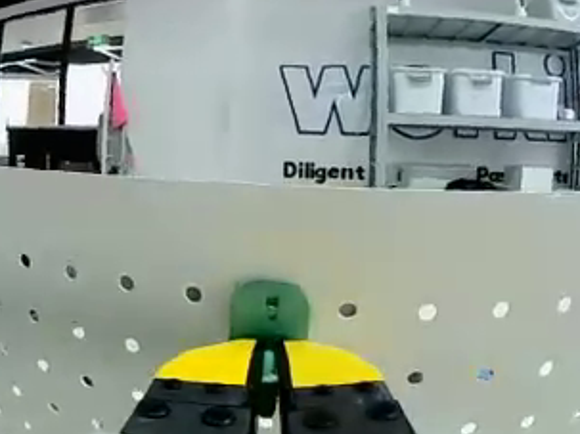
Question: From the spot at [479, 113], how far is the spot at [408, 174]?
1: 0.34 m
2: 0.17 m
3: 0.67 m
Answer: 3

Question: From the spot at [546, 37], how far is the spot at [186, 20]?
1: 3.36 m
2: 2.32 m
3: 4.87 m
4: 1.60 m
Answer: 2

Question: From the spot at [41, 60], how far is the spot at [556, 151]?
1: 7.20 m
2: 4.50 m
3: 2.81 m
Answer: 2

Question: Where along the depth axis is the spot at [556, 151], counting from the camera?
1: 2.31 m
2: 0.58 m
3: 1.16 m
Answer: 1

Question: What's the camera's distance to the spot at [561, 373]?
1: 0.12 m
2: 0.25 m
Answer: 1

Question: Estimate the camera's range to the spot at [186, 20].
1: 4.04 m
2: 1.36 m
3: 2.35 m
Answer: 3

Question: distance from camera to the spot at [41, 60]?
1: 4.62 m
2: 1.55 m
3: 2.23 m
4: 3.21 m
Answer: 4

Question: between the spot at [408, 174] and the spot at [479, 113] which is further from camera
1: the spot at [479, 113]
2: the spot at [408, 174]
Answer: 2

